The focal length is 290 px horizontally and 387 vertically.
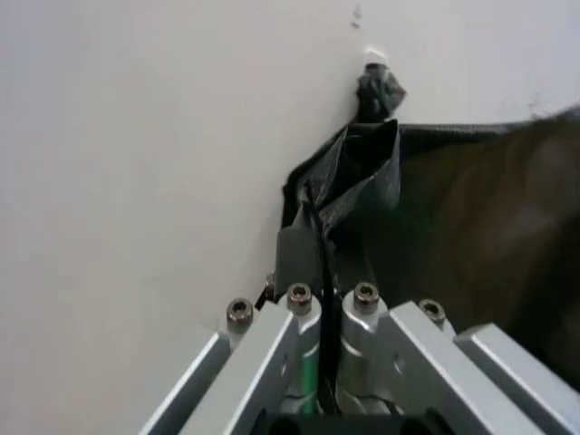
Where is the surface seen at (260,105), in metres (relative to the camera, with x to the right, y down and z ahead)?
(-0.042, -0.131, 0.450)

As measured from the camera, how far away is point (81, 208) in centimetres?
37.5

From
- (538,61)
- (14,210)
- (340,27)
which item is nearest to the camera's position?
(14,210)

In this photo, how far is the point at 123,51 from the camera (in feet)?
1.20

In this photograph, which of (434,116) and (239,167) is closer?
(239,167)

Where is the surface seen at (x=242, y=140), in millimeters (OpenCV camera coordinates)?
(-70, -90, 448)

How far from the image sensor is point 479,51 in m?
0.63

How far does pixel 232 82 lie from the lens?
427 mm

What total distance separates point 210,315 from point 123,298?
127 millimetres

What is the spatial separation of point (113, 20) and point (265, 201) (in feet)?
0.88

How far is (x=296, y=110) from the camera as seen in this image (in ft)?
1.56

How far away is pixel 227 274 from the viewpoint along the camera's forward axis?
0.47 metres

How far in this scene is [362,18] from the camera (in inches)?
19.54

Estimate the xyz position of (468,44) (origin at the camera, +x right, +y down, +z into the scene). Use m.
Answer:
(0.377, -0.275, 0.612)

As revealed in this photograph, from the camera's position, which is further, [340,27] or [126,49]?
[340,27]

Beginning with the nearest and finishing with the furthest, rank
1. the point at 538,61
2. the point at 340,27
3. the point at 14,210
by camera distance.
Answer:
the point at 14,210, the point at 340,27, the point at 538,61

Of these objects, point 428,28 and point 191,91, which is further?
point 428,28

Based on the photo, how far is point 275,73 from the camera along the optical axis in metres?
0.45

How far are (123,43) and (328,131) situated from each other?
314 mm

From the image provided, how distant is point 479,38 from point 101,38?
699 millimetres

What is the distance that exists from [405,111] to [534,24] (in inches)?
16.42

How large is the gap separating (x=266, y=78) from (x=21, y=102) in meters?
0.30

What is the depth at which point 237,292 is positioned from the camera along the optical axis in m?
0.49
